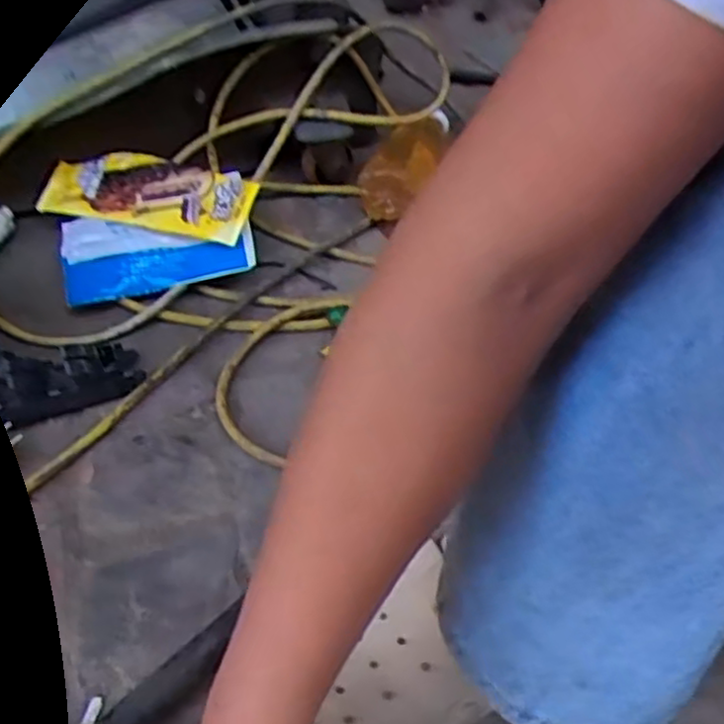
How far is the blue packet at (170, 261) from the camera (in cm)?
68.1
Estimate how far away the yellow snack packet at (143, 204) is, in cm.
70.7
